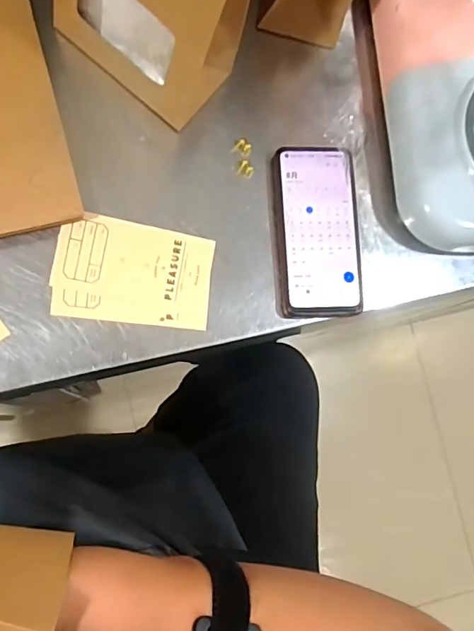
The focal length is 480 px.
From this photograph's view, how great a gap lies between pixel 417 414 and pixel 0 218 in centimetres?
131.6

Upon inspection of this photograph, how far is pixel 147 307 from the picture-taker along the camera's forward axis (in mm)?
429

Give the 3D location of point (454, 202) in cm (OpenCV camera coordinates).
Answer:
(19.5, -9.8, 49.5)

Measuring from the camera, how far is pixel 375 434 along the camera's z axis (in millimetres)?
1480

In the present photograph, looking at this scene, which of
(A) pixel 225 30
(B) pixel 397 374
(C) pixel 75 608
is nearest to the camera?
(C) pixel 75 608

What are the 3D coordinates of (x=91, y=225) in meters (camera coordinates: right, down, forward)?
(-0.132, -0.079, 0.429)

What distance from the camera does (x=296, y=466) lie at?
1.809 ft

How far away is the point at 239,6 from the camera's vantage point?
42.7 cm

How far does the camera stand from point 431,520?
141.1 centimetres

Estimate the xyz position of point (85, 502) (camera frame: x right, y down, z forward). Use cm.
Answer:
(-14.3, 17.6, 41.6)

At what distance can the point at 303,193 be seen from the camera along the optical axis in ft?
1.583

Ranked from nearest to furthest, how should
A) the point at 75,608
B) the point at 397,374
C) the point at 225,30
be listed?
1. the point at 75,608
2. the point at 225,30
3. the point at 397,374

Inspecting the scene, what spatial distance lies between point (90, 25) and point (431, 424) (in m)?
1.317

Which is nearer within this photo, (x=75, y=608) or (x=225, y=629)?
(x=75, y=608)

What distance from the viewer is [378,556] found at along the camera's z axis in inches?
57.26

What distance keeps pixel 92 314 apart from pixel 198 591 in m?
0.259

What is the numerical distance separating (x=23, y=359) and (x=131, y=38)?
0.282 m

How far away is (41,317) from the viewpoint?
405 millimetres

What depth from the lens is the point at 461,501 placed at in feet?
4.539

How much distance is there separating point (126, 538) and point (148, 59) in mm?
406

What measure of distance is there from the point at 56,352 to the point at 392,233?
0.346 metres

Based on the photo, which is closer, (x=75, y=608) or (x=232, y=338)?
(x=75, y=608)
